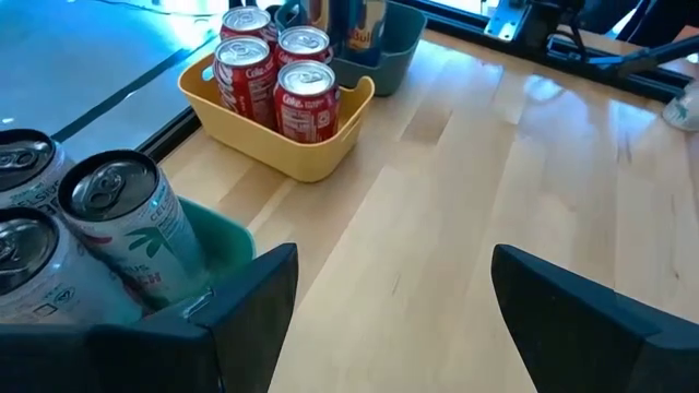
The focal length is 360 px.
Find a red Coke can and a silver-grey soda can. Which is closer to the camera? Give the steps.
Red Coke can: pixel (244, 63), depth ≈ 35.0 cm
Silver-grey soda can: pixel (35, 162), depth ≈ 21.9 cm
Depths: 21.9 < 35.0
Answer: silver-grey soda can
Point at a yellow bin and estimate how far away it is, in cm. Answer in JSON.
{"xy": [307, 162], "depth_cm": 38.3}
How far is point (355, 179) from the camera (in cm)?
43.4
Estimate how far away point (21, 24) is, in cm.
208.6
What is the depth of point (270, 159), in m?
0.41
